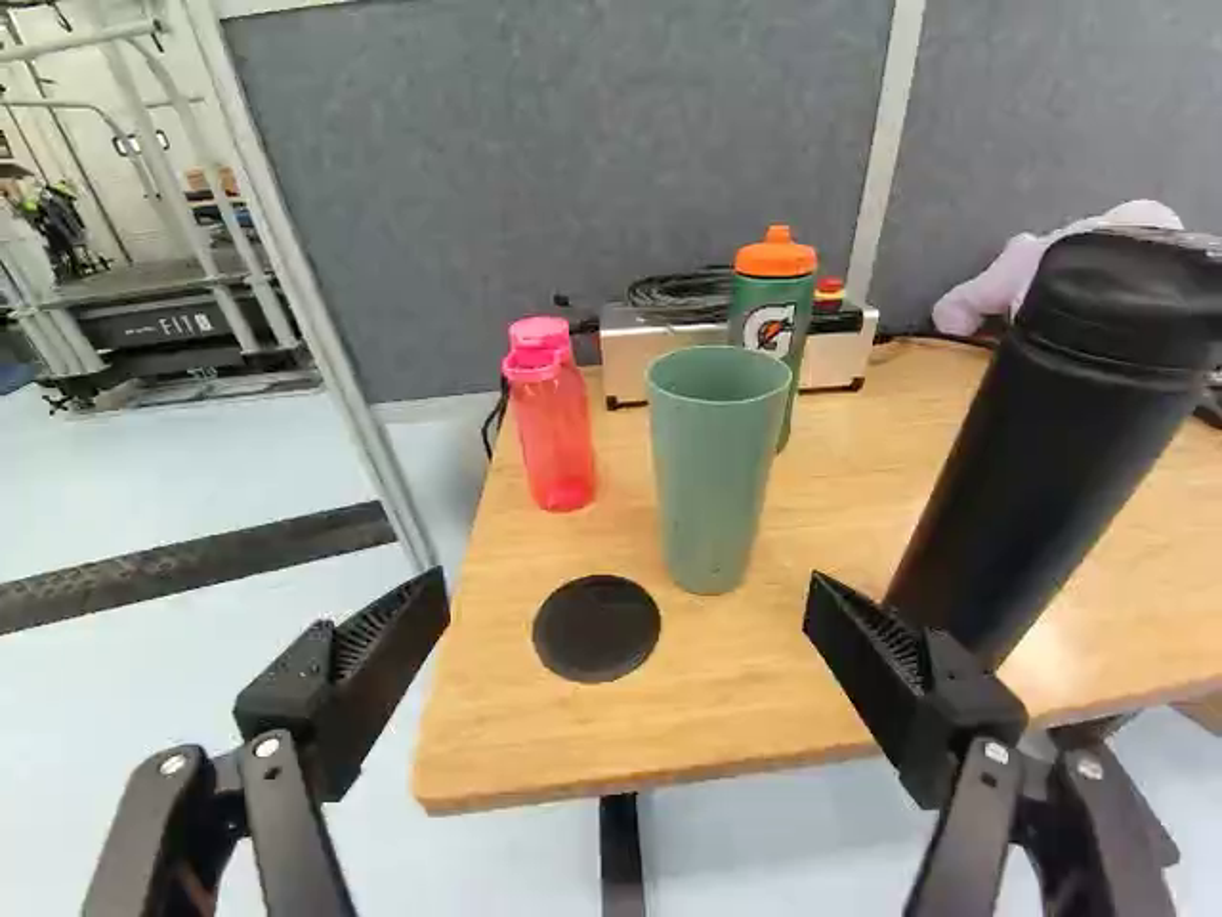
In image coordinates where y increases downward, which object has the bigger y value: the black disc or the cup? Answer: the black disc
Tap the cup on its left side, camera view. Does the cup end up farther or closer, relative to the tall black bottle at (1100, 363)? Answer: closer
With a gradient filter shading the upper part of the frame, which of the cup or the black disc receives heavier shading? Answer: the cup
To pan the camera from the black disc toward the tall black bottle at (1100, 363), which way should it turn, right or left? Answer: right
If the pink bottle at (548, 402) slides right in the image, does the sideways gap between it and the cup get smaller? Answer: yes
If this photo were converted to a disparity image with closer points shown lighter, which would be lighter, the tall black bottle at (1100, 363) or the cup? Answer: the tall black bottle
